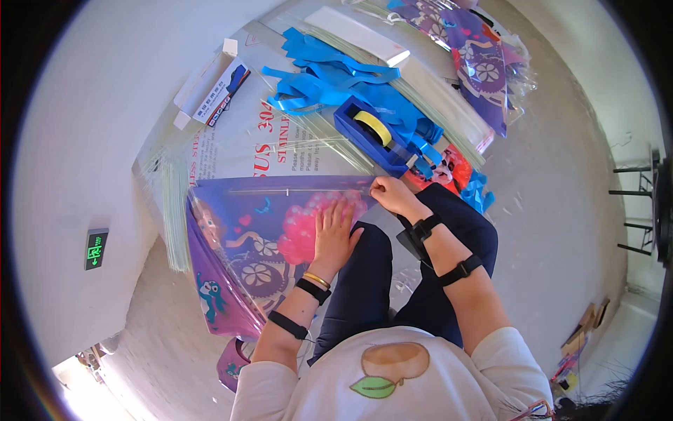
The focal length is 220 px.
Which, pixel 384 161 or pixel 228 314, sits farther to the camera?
pixel 228 314

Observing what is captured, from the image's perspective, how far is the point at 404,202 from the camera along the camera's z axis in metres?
0.39

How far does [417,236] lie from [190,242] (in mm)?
627

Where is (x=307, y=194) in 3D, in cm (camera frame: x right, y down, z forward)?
(-8.8, -4.5, 52.8)

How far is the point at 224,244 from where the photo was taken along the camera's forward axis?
1.734 feet

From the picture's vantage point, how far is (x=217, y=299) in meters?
0.54

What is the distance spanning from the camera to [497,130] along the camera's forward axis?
1.597 feet

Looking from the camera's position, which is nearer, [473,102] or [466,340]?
[466,340]

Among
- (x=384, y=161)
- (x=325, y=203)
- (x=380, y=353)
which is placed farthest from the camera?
(x=325, y=203)

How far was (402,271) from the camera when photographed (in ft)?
3.24

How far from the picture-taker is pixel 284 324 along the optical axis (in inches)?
13.95

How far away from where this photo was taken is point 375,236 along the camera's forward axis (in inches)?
20.26

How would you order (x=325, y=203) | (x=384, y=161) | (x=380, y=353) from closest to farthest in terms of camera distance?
1. (x=380, y=353)
2. (x=384, y=161)
3. (x=325, y=203)

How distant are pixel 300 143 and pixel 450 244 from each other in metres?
0.42

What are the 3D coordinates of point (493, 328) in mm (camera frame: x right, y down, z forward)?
(222, 171, 229)

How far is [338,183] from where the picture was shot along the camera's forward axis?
53.0 cm

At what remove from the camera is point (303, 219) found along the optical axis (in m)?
0.53

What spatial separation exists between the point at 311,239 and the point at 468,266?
36.6 cm

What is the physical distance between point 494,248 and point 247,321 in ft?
2.26

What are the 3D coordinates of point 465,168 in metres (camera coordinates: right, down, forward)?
(0.522, -0.189, 0.809)

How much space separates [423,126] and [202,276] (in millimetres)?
766

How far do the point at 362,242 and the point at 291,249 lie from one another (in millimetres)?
184

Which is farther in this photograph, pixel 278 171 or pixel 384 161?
pixel 278 171
